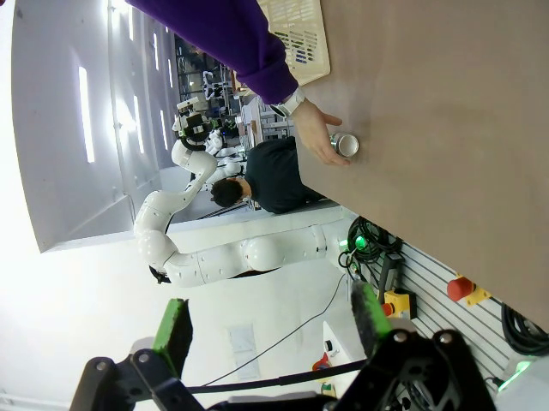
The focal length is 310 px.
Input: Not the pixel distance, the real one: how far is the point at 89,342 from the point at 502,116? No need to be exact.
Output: 264 centimetres.
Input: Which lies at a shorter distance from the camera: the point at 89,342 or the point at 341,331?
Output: The point at 341,331.
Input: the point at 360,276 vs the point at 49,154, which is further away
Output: The point at 49,154.
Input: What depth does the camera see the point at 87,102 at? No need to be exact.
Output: 285 centimetres.
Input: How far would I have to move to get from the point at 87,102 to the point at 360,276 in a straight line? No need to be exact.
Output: 336 centimetres.
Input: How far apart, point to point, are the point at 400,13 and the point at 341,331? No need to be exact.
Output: 112 centimetres.
